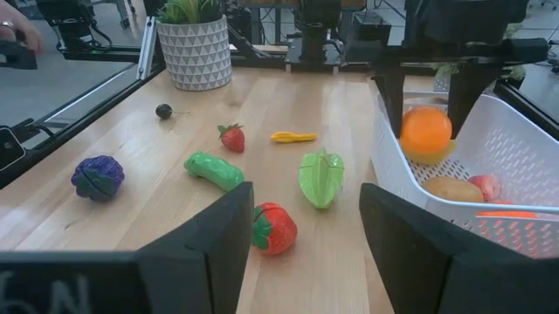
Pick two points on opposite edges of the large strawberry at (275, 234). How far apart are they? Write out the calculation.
Physical size: about 4.4 cm
Edge pixels: (275, 203), (275, 254)
Apparent size = 254 - 203 = 51 px
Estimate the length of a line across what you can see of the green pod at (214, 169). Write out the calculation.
Physical size: about 2.7 cm
Edge pixels: (210, 180), (220, 159)
Apparent size = sqrt((220 - 210)^2 + (180 - 159)^2) = 23 px
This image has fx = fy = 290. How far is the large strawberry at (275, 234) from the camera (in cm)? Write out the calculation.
Distance from the camera = focal length * physical size / apparent size = 290 * 4.4 / 51 = 25.0 cm
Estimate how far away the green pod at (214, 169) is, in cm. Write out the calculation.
Distance from the camera = focal length * physical size / apparent size = 290 * 2.7 / 23 = 34.0 cm
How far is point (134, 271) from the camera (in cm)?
3.4
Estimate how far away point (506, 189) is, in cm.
31.7
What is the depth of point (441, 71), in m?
0.488
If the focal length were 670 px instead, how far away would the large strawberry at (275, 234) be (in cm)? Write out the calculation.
Distance from the camera = focal length * physical size / apparent size = 670 * 4.4 / 51 = 57.8 cm
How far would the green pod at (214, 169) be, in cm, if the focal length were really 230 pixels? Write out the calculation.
Distance from the camera = focal length * physical size / apparent size = 230 * 2.7 / 23 = 27.0 cm
